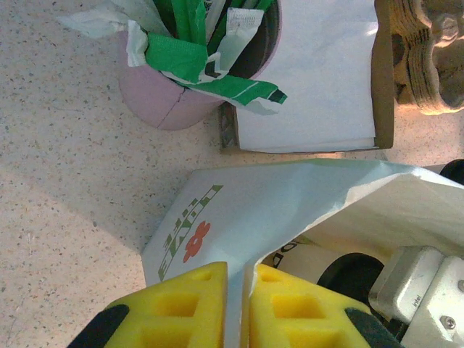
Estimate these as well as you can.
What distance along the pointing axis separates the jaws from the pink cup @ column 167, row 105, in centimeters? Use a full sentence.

The pink cup @ column 167, row 105 lies ahead of the gripper tips, along the gripper axis, by 13.4 centimeters.

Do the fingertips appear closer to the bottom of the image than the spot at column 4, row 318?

No.

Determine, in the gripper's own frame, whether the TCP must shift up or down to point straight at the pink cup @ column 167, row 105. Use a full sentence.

For pointing at the pink cup @ column 167, row 105, the required vertical shift in the gripper's frame is up.

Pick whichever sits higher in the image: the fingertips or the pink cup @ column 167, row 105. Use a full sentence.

The pink cup @ column 167, row 105 is higher in the image.

